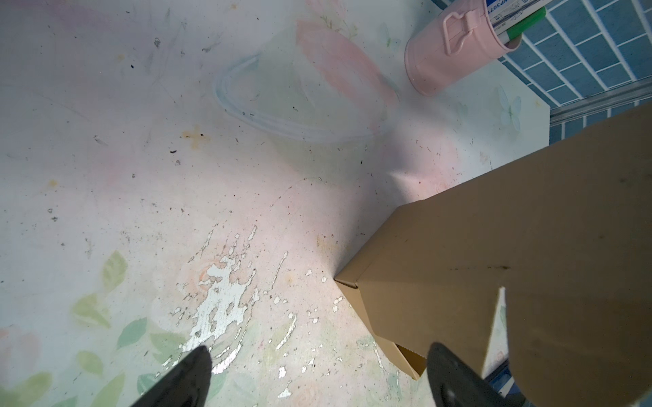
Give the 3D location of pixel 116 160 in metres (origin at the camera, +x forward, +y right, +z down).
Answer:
(0.204, -0.179, -0.053)

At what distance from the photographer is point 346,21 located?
32.2 centimetres

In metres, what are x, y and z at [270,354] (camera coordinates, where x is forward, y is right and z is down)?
(0.263, -0.053, 0.142)

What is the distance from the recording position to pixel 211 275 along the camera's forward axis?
0.778ft

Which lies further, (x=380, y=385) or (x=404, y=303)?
(x=380, y=385)

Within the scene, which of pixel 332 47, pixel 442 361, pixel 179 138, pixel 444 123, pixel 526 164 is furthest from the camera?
pixel 444 123

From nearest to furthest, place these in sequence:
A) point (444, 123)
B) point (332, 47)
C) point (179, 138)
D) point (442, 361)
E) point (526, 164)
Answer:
point (442, 361)
point (526, 164)
point (179, 138)
point (332, 47)
point (444, 123)

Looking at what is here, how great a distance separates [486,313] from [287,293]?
0.655 ft

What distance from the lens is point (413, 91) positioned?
1.253ft

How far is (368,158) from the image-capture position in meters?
0.335

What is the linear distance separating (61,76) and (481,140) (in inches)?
24.44

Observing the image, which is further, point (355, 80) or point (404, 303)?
point (355, 80)

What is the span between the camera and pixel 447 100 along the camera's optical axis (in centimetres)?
42.2

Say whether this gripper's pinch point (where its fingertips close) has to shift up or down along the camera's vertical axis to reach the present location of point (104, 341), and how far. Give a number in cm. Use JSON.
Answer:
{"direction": "down", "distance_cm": 4.5}

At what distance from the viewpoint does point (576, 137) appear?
16.5 centimetres

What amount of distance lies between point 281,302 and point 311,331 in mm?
56

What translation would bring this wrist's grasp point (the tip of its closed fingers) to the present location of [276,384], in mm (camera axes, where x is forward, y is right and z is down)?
(172, -46, 124)

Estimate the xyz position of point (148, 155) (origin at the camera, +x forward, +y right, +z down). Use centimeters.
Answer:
(21.5, -15.9, -6.0)

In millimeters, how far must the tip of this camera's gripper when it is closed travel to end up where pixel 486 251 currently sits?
123

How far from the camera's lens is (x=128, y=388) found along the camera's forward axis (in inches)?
8.07

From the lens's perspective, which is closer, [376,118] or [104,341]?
[104,341]

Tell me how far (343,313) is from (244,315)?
0.130 metres

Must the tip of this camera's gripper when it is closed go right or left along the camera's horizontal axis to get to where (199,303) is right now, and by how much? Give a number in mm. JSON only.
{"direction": "left", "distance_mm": 118}

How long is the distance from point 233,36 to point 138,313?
0.922 feet

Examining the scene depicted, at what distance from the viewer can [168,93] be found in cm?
22.3

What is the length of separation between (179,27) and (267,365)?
1.133ft

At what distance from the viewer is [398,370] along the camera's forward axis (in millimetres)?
352
